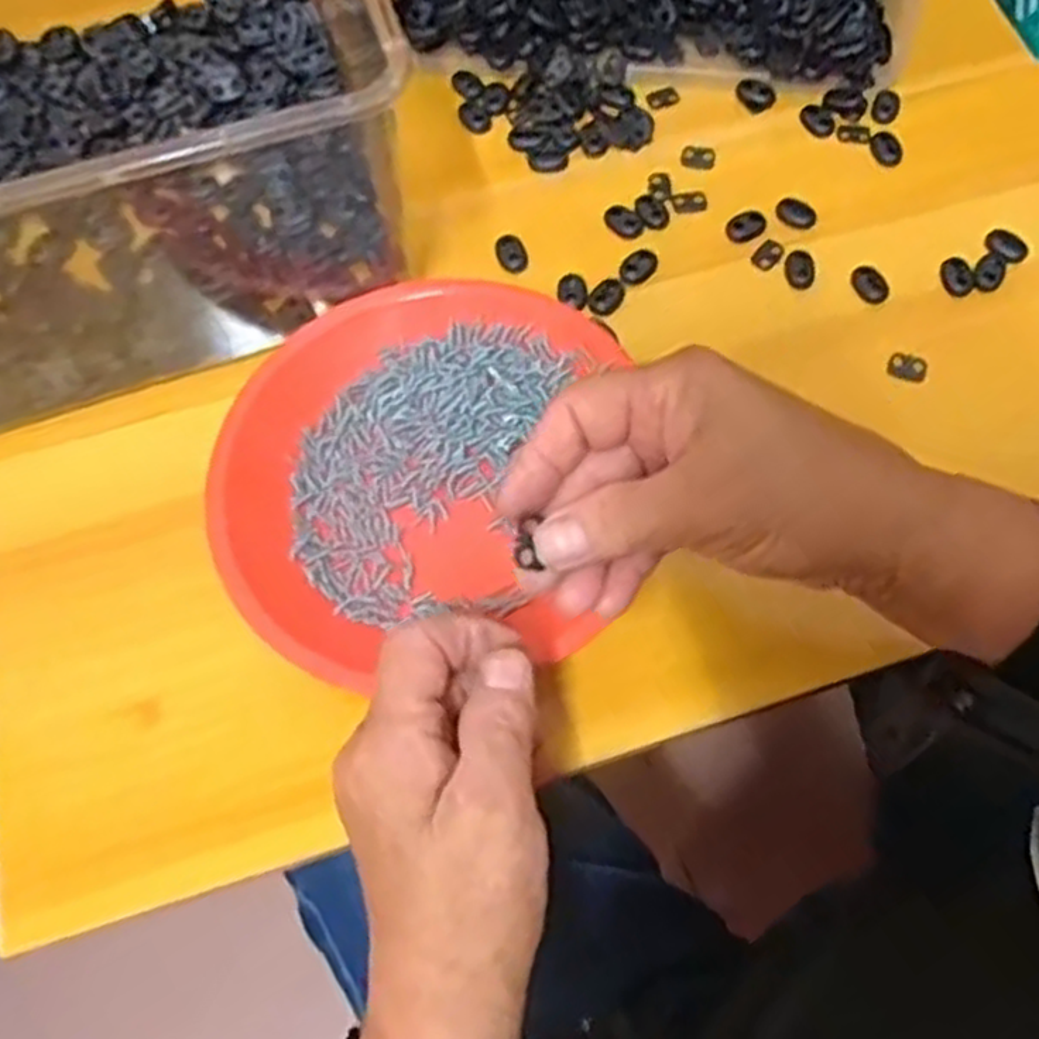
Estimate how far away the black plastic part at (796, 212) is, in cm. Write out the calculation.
Opposite edges: (775, 213), (816, 214)
True size ≈ 2.1 cm
Size in the image = √((816 - 775)² + (214 - 213)²) = 41 px
Focal length ≈ 930 px
Distance from the camera = focal length × true size / size in the image = 930 × 2.1 / 41 = 47.6 cm
